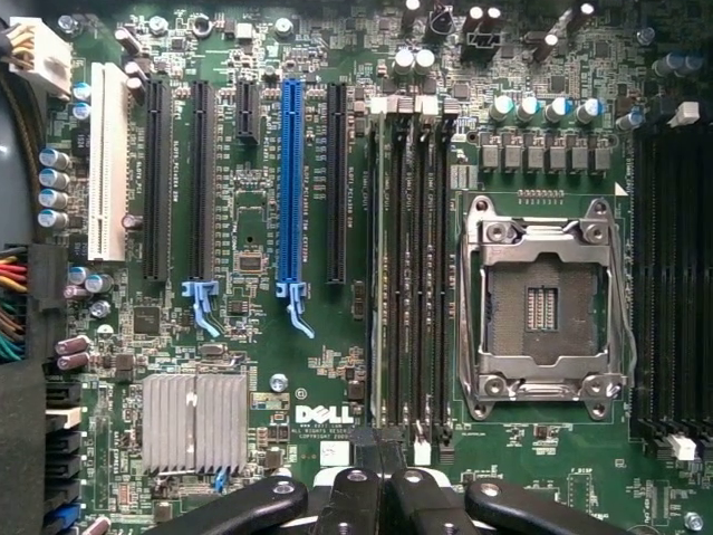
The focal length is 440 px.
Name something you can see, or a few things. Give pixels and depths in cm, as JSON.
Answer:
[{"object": "ram", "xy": [377, 256], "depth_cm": 19.8}, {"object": "processor socket", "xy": [542, 306], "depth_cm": 20.3}]

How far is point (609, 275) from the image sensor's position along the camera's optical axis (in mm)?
199

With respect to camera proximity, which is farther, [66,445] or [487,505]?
[66,445]

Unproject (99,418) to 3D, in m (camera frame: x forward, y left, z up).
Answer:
(0.201, 0.119, -0.070)

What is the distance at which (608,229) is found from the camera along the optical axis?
0.666 ft

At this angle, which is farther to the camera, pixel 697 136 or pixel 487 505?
pixel 697 136

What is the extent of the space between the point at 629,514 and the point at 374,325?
0.152 meters

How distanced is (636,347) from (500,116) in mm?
124

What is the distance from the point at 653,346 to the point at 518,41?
0.157 metres

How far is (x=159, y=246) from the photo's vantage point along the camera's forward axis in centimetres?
19.4

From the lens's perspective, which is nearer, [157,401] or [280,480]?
[280,480]

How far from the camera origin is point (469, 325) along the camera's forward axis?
20.1 cm

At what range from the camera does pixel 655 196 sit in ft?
0.676

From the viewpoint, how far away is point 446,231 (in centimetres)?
20.3

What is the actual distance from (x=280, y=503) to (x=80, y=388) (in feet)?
0.512

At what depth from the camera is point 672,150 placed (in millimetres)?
205

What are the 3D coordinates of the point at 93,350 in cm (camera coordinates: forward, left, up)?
(20.1, 12.2, -3.8)

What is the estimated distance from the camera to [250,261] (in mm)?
204
